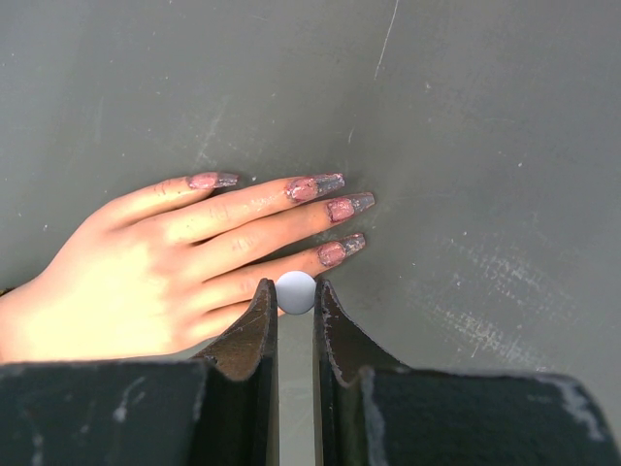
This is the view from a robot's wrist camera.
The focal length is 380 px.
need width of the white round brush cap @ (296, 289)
Roughly 0.013 metres
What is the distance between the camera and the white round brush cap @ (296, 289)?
Roughly 0.132 metres
